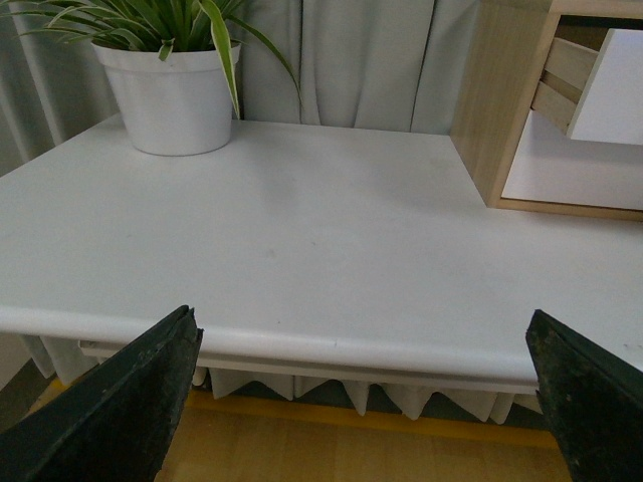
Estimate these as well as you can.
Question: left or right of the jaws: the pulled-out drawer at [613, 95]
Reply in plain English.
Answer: Relative to the gripper, the pulled-out drawer at [613, 95] is on the right.

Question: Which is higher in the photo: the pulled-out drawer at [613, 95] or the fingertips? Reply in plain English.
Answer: The pulled-out drawer at [613, 95] is higher in the photo.

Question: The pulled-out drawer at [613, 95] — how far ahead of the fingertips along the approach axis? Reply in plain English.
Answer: The pulled-out drawer at [613, 95] lies ahead of the gripper tips, along the gripper axis, by 9.5 in.

